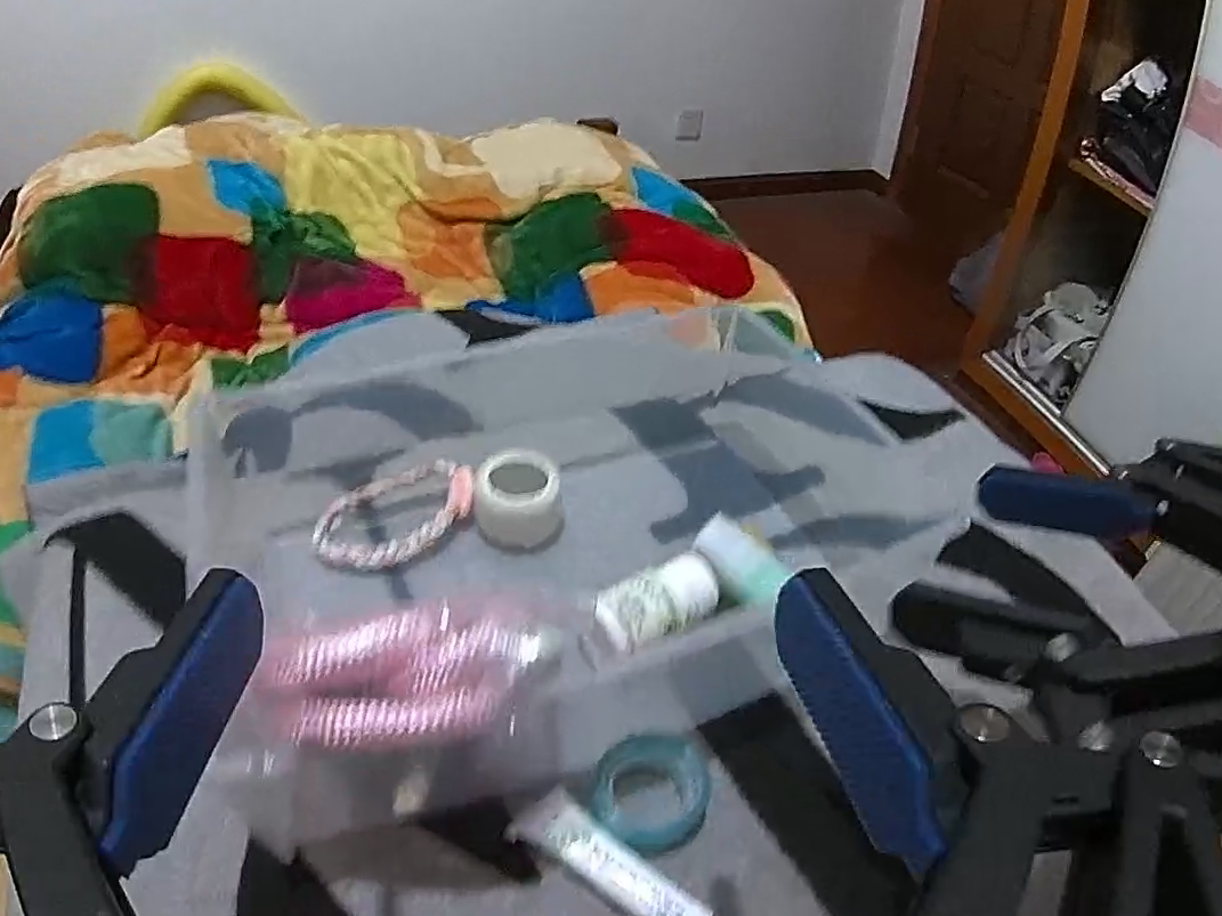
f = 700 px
(1) open gripper how much for the white tape roll? Measure in centimeters.
Solution: 3.6
(2) How much distance lies between the white bottle @ x=656, y=593 and the white tube @ x=628, y=874, point to point? Measure in centimeters.
Solution: 10.2
(3) depth from camera for the white tape roll
Measure in centimeters.
Solution: 30.6
(4) From where the camera stands, is the white tube or the mint green bottle @ x=739, y=559 closer?
Solution: white tube
